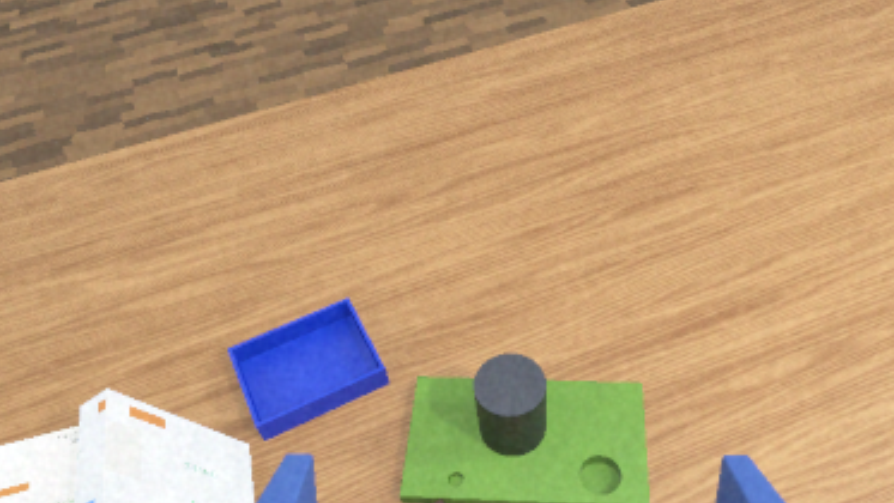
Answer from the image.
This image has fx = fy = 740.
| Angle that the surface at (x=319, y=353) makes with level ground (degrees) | 0° |
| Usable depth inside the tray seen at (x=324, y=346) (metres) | 0.016m |
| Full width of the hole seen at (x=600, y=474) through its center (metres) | 0.024m |
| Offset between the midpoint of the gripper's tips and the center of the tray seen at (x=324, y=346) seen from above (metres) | 0.240m |
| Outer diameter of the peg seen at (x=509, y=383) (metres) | 0.040m |
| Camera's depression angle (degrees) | 48° |
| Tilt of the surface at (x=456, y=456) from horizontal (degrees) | 0° |
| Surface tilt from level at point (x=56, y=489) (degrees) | 0° |
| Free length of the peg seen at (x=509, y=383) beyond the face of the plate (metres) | 0.049m |
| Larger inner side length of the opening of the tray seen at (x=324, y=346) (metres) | 0.080m |
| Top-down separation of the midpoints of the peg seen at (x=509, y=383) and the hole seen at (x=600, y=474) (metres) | 0.060m |
